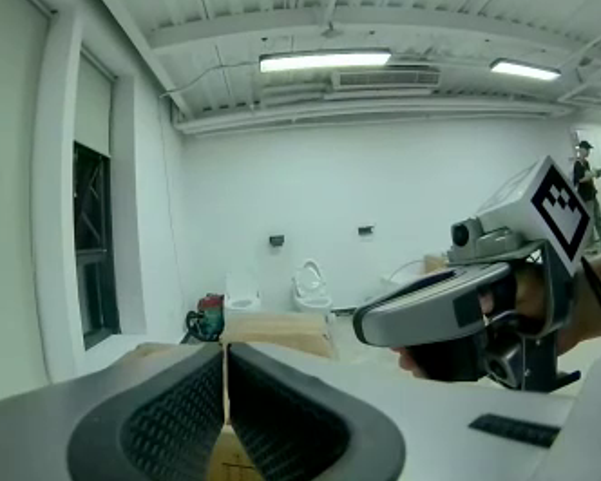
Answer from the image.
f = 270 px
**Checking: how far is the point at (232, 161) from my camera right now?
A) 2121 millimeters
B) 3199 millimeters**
B)

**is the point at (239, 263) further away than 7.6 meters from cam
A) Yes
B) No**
B)

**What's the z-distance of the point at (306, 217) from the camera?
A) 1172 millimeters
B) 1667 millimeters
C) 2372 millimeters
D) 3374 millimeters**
D)

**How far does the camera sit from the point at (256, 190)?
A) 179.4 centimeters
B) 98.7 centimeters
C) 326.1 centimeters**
C)

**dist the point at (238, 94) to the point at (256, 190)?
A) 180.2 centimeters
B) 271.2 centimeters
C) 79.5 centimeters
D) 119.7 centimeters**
D)

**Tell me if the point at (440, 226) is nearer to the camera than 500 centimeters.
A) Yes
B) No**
A)

